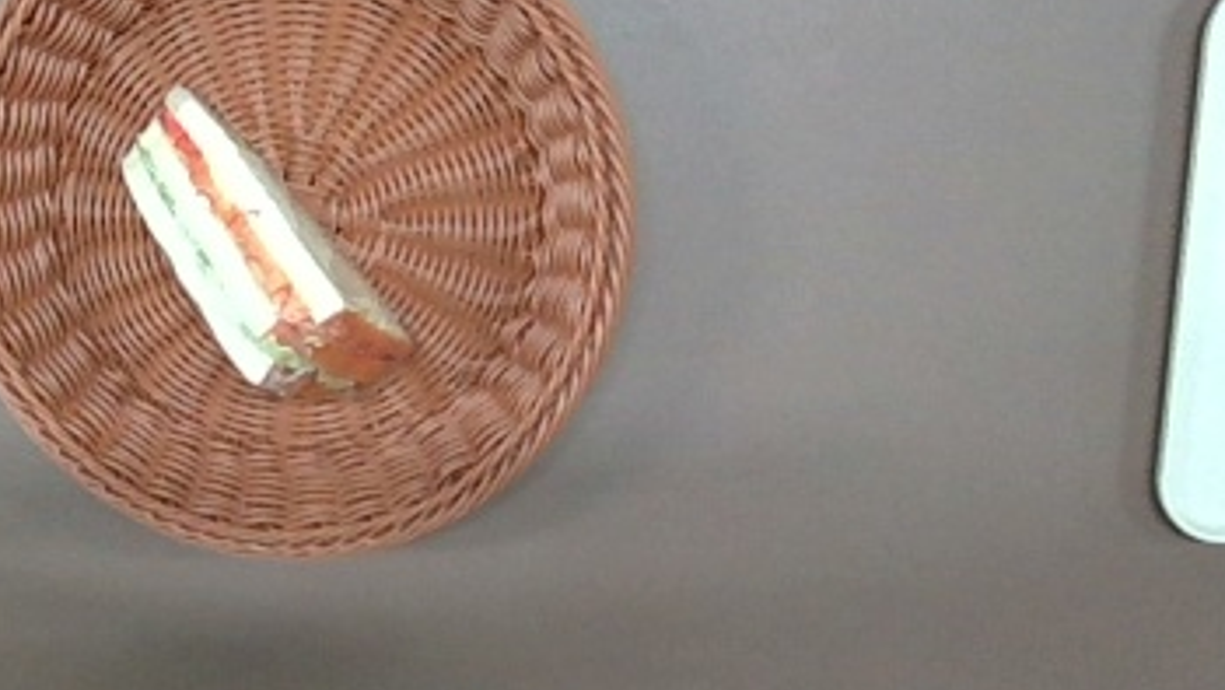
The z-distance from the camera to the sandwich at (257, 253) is 53.0 cm.
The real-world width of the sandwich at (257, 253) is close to 5.5 cm.
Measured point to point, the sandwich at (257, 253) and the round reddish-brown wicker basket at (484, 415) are 14.0 cm apart.
